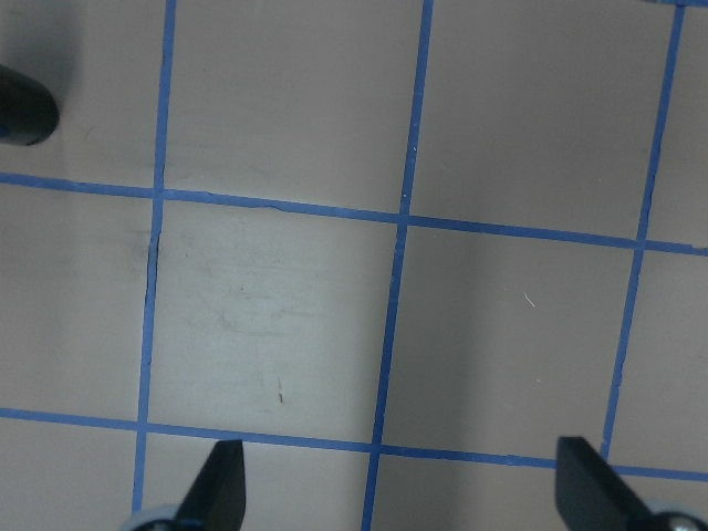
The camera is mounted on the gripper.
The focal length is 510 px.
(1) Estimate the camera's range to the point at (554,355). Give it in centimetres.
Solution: 52.5 centimetres
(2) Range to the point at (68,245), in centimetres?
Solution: 50.1 centimetres
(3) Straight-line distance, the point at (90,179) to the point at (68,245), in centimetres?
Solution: 6.8 centimetres
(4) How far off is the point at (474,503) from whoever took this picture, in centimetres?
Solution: 54.1 centimetres
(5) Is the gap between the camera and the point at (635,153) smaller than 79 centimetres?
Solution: yes
